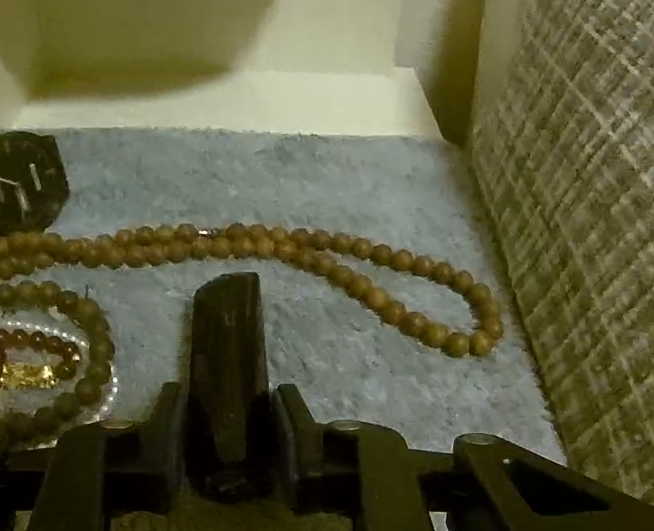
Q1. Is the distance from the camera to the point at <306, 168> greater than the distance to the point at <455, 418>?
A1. yes

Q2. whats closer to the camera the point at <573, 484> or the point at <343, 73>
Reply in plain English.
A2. It looks like the point at <573, 484> is nearer.

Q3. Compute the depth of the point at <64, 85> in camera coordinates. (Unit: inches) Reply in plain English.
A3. 13.0 inches from the camera.

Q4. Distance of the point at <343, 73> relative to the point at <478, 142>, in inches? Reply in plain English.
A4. The distance is about 5.1 inches.

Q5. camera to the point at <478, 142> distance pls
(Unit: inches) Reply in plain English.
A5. Estimated at 10.3 inches.

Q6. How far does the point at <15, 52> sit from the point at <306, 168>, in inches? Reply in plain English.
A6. 7.2 inches

